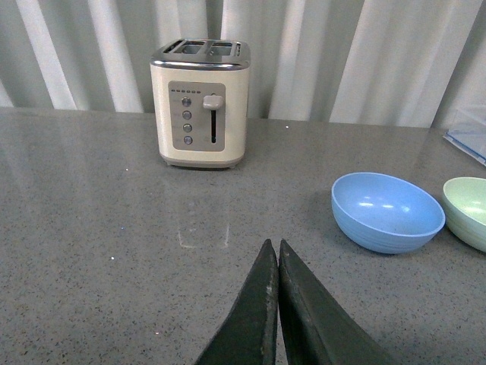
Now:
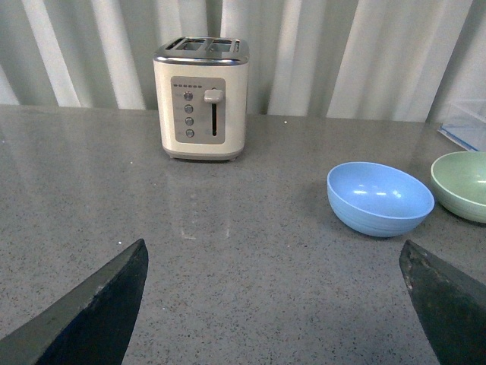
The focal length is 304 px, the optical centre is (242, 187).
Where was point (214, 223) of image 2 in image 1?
[212, 237]
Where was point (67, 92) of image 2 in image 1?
[63, 94]
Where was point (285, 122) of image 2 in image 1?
[287, 126]
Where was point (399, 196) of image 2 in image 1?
[407, 210]
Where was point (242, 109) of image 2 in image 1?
[243, 115]
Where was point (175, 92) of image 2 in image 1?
[173, 97]
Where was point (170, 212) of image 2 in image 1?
[166, 224]
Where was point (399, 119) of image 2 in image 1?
[404, 124]
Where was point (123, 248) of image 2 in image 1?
[116, 264]
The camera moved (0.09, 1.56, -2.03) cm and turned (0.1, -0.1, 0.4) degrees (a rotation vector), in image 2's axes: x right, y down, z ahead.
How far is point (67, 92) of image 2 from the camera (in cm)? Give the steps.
Same point in image 1: (63, 94)
Lens distortion: small
Without the rotation = (63, 94) rotated by (-0.1, 0.1, -0.4) degrees = (63, 96)
Shift in x = 63 - 67 = -4 px, too small to triangulate
Estimated depth: about 75.3 cm
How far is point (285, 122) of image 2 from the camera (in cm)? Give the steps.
Same point in image 1: (287, 126)
Lens distortion: small
Without the rotation = (287, 126) rotated by (-0.1, 0.1, -0.4) degrees = (287, 126)
Shift in y = 126 - 122 = 4 px, too small to triangulate
Estimated depth: about 75.6 cm
